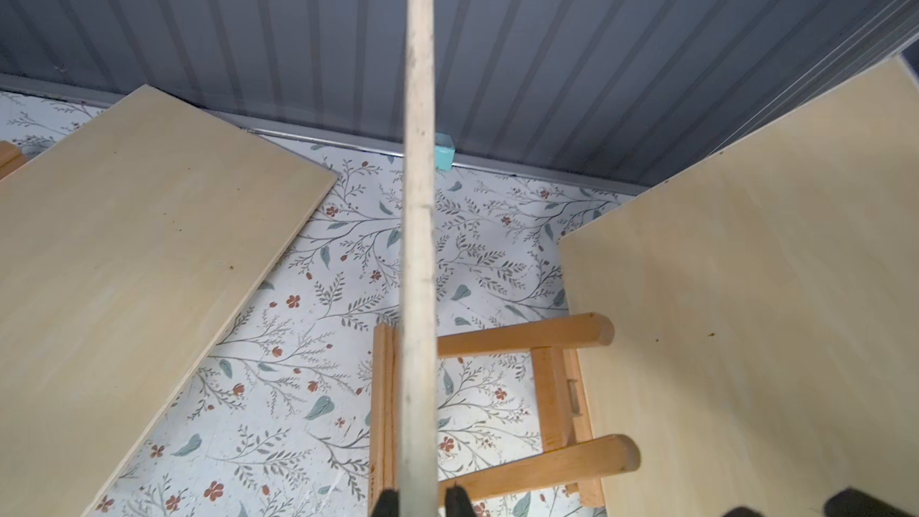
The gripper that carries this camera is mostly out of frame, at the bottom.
Only counting the approach direction, the upright plywood board at (277, 201) is forward of the fingertip plane by 15in.
Relative to my fingers, the table cover at (296, 426) is on my left.
The upright plywood board at (277, 201) lies to the gripper's left.
